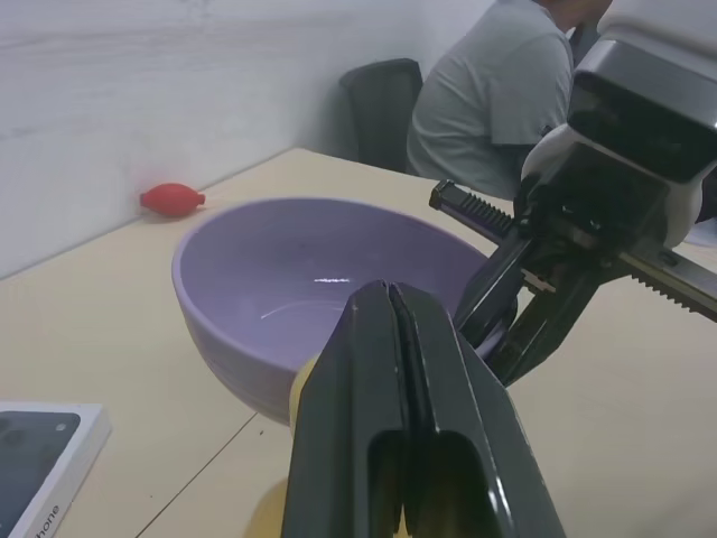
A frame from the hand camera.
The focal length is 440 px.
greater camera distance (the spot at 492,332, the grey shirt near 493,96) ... the grey shirt near 493,96
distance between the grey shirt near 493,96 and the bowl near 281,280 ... 827 mm
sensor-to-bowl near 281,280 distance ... 230 mm
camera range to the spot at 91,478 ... 300 mm
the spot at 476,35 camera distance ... 917 mm
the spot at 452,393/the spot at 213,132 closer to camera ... the spot at 452,393
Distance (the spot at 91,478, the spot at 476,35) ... 983 mm
